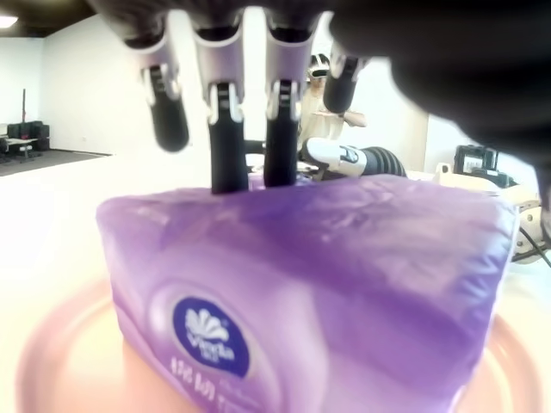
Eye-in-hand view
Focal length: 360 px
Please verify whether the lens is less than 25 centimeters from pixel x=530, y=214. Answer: yes
